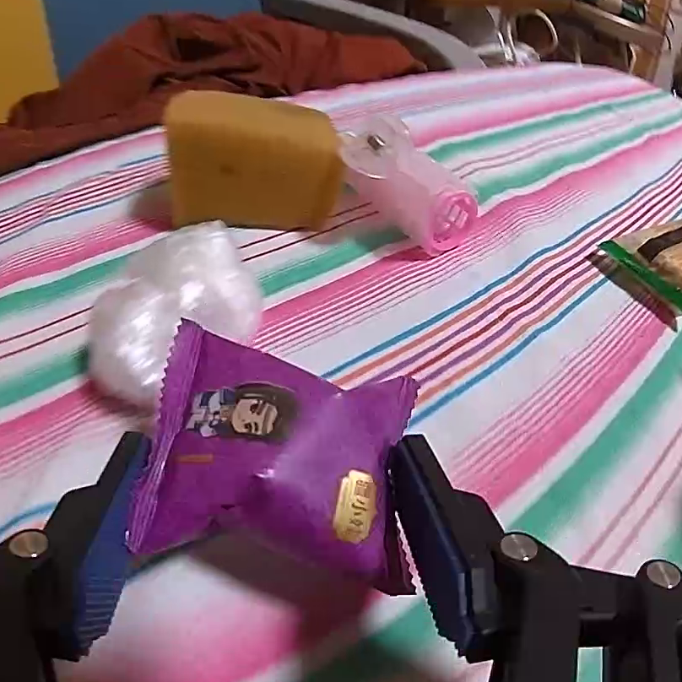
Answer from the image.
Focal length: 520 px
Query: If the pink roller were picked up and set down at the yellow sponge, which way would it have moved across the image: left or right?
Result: Left.
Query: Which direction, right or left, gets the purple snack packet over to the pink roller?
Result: Right.
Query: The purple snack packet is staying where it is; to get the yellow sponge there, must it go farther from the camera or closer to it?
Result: Closer.
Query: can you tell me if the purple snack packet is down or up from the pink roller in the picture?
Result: Down.
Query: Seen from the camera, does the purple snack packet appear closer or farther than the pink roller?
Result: Closer.
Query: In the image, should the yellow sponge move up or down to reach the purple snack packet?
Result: Down.
